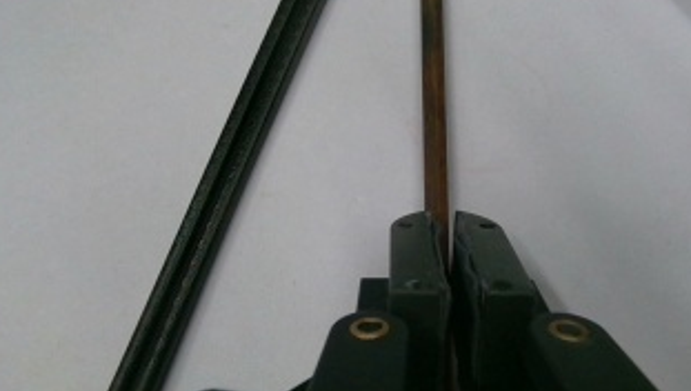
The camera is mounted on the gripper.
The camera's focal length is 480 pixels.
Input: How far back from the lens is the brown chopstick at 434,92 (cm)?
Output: 13.2 centimetres.
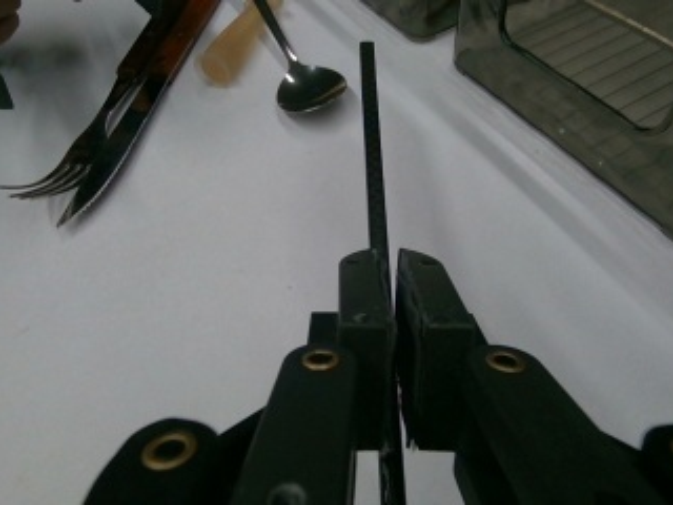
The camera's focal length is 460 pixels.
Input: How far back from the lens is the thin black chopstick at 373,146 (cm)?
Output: 12.0 centimetres.
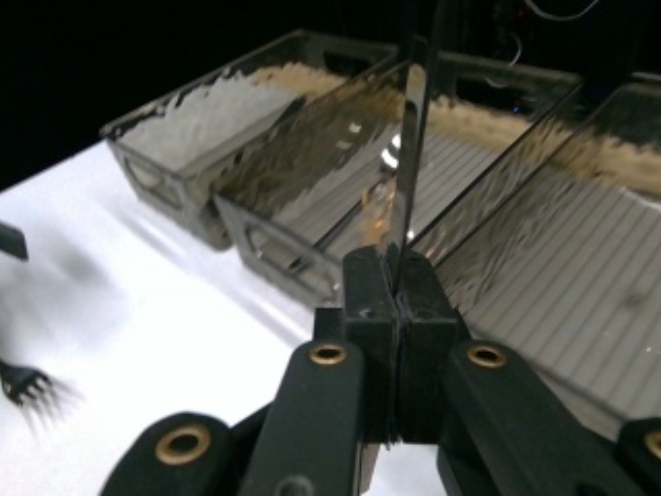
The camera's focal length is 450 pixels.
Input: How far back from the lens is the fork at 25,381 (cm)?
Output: 31.6 centimetres.
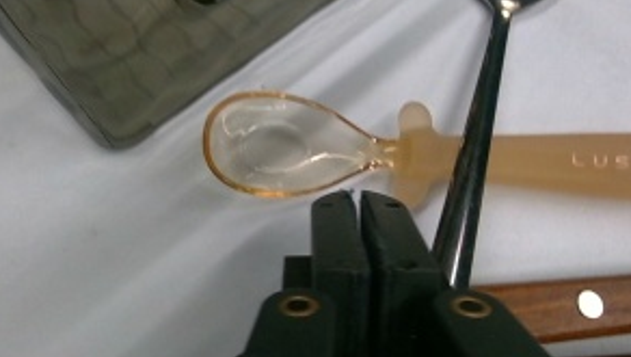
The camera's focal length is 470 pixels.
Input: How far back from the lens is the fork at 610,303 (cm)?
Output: 11.0 centimetres.
